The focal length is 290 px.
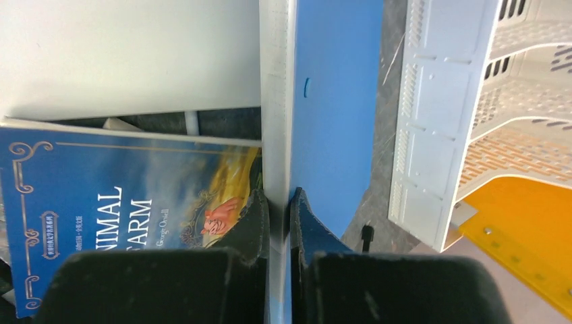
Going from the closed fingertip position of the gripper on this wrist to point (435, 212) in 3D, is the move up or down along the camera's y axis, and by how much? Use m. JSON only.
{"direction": "down", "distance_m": 0.046}

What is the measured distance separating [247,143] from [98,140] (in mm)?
94

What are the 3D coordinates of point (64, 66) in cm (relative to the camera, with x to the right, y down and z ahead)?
(-12.2, -5.4, 16.1)

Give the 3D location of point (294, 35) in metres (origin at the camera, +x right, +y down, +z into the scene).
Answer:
(0.003, -0.044, 0.100)

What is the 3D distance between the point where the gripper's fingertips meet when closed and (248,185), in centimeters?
8.8

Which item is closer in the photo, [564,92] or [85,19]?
[85,19]

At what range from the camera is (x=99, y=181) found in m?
0.18

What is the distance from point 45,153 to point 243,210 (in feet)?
0.45

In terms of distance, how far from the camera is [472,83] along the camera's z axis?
275 millimetres

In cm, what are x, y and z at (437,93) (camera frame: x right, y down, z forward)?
(16.3, -7.4, 30.9)

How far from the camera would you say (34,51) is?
5.98 inches

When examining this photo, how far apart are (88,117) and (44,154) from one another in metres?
0.03

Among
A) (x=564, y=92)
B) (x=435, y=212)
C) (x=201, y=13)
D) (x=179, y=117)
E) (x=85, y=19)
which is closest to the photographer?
(x=85, y=19)

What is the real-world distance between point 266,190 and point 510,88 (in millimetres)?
480

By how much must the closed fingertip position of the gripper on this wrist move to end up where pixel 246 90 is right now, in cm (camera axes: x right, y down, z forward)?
(-2.7, -7.2, 7.1)

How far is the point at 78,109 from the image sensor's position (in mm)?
173

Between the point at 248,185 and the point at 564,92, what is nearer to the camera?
the point at 248,185

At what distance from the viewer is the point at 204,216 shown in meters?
0.23

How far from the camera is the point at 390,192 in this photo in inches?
16.57

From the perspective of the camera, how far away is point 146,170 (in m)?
0.19

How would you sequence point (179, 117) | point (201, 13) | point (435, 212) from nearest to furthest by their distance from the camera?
point (201, 13) < point (179, 117) < point (435, 212)

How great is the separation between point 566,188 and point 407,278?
506mm

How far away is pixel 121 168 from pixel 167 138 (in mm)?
34

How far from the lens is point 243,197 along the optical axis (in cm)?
23.7

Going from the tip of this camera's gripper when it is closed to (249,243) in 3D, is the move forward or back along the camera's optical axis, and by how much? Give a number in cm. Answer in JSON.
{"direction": "back", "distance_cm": 6.9}

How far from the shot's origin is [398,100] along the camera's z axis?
354 millimetres

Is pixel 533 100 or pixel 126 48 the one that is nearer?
pixel 126 48
